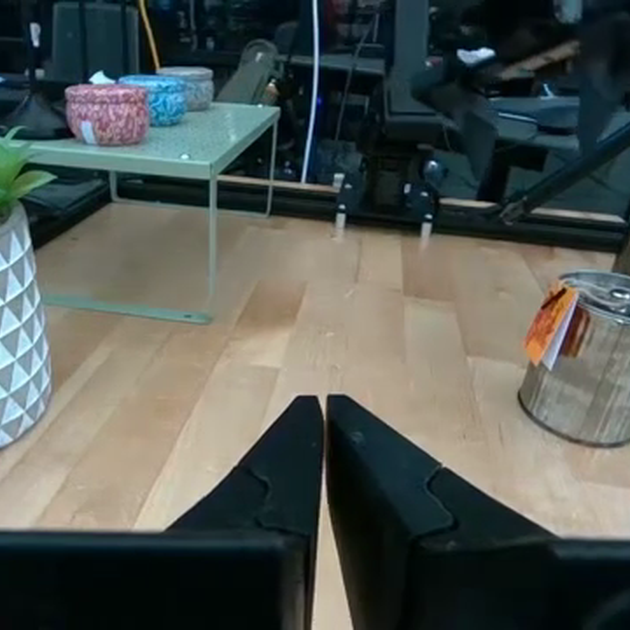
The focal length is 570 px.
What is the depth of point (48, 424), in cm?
34.3
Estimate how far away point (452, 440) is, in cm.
34.9
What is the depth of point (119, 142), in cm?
42.7
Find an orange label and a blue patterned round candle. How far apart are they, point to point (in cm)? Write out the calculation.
Orange label: at (550, 322), depth ~ 35.0 cm
Blue patterned round candle: at (165, 88), depth ~ 51.2 cm
Difference across the image ~ 34.2 cm
Depth difference = 51.2 - 35.0 = 16.2 cm
Straight-line distance = sqrt(difference across the image**2 + depth difference**2) = sqrt(34.2**2 + 16.2**2) = 37.8 cm
